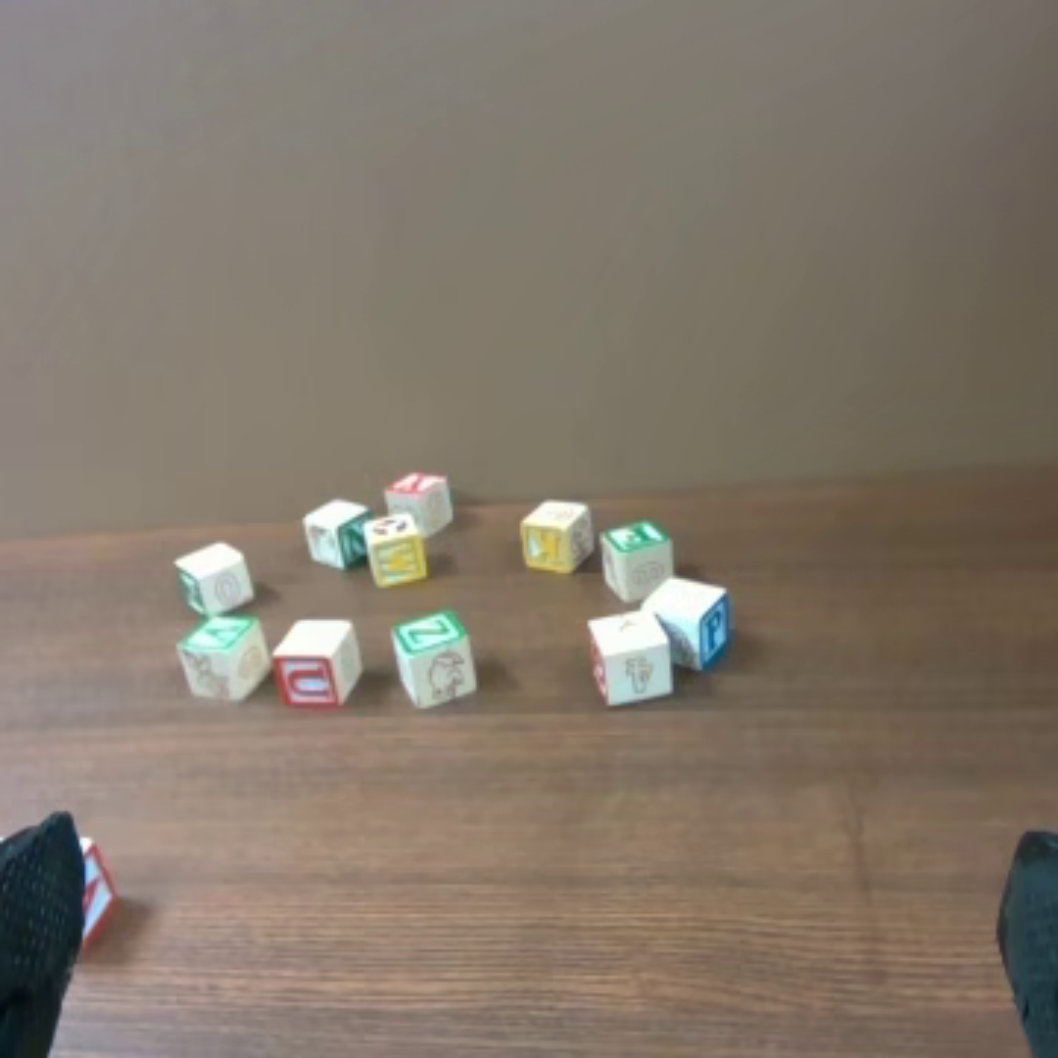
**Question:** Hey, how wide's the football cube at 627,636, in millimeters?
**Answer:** The football cube at 627,636: about 32 mm.

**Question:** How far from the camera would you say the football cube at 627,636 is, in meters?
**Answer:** The football cube at 627,636 sits about 0.423 m away.

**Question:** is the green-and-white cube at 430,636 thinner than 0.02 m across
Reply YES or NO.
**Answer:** NO

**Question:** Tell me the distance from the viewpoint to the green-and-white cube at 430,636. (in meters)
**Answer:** That's 0.442 m.

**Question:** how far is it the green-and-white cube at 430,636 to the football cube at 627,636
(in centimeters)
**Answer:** Approximately 9.1 cm.

